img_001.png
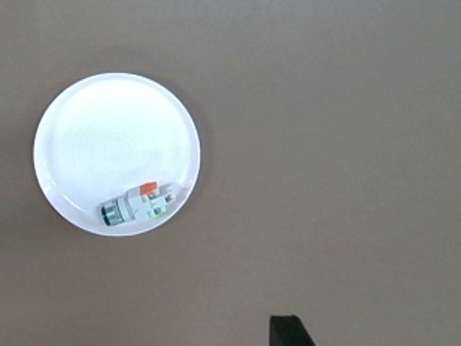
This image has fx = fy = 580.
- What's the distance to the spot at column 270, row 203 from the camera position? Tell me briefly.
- About 685 millimetres from the camera.
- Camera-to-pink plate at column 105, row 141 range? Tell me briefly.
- It's roughly 639 millimetres from the lens.
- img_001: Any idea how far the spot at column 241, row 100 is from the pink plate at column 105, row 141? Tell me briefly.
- I'd say 159 millimetres.
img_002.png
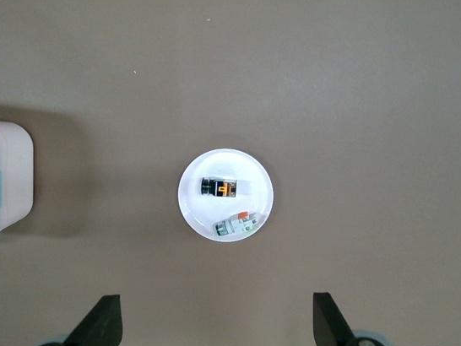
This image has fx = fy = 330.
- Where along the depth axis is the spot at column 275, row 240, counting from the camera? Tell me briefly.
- I'd say 660 millimetres.
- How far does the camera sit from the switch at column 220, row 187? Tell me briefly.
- Close to 617 millimetres.
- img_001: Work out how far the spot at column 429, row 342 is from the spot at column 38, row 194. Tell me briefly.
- Looks like 496 millimetres.
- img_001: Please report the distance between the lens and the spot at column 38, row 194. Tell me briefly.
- It's 645 millimetres away.
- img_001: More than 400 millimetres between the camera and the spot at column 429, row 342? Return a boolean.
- true
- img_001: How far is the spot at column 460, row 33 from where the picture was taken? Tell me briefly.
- 670 millimetres or so.
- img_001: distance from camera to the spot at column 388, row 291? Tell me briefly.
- Somewhere near 730 millimetres.
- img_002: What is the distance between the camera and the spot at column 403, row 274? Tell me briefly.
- It's about 657 millimetres away.
